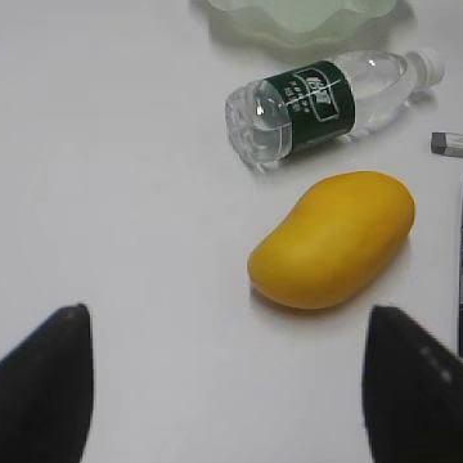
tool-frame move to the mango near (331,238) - Right by 6 cm, down by 9 cm and forward by 23 cm.
